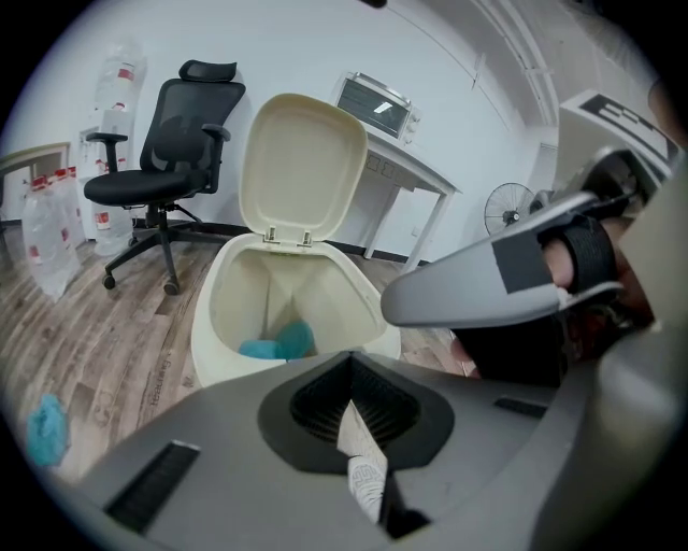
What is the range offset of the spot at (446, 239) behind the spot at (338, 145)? 58.5 inches.
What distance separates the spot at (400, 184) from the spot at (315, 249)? 32.3 inches.
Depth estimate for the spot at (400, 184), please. 33.7 inches.
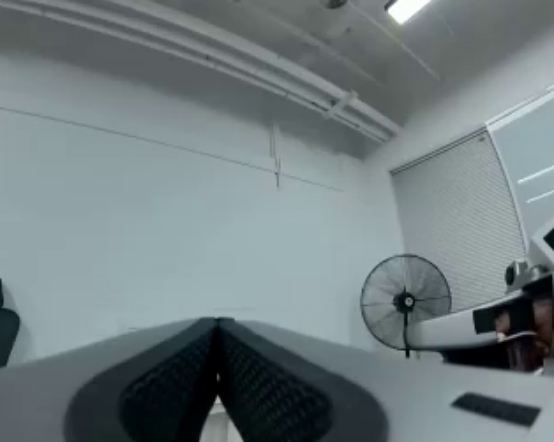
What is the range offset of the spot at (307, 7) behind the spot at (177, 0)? 19.5 inches.
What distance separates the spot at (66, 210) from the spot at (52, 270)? 13.1 inches.
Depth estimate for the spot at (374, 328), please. 83.2 inches.
